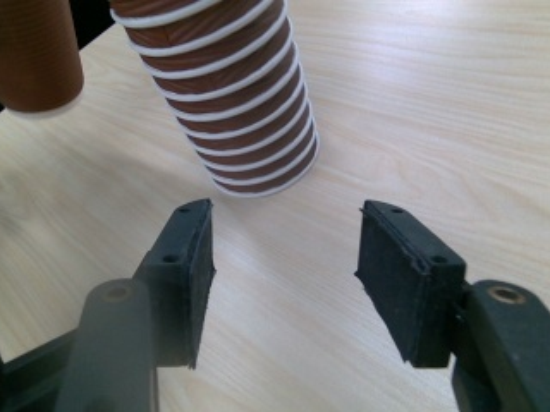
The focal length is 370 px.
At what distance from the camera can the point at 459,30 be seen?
12.26 inches

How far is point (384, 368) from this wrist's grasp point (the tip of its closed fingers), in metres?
0.11

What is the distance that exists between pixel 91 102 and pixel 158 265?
411 mm

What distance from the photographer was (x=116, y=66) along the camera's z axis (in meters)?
0.45

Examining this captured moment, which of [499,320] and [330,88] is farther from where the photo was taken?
[330,88]

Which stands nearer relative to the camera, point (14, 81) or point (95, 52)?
point (14, 81)

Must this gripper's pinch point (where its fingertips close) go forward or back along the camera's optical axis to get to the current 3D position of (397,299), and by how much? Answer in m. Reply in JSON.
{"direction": "back", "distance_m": 0.028}

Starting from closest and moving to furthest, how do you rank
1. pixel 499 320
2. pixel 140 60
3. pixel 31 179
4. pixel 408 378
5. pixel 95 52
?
1. pixel 499 320
2. pixel 408 378
3. pixel 31 179
4. pixel 140 60
5. pixel 95 52

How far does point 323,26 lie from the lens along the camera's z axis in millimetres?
371

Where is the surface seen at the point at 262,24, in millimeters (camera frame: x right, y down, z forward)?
(-6, -88, 180)

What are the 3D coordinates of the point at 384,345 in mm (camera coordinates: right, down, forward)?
(52, 68, 183)

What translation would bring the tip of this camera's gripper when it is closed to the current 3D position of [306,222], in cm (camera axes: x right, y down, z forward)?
(1.7, 0.4, 12.5)

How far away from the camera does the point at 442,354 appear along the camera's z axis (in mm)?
78

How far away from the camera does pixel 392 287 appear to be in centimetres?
8.7

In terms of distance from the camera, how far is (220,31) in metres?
0.17

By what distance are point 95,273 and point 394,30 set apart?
0.32m

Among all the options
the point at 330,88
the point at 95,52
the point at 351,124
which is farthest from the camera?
the point at 95,52

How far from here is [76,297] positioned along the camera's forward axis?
0.819ft

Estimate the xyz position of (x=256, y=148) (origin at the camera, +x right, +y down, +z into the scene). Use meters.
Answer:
(-0.011, -0.035, 0.224)

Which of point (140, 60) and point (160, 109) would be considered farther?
point (140, 60)

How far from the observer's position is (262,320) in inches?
8.13

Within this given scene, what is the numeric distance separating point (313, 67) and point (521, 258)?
225 mm

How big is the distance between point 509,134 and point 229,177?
17.7cm

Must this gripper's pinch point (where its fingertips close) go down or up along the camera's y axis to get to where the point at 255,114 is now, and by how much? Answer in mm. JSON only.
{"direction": "up", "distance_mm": 58}

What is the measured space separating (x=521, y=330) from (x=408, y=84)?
26.2 centimetres

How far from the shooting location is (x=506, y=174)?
0.727ft

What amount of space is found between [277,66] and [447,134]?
0.12m
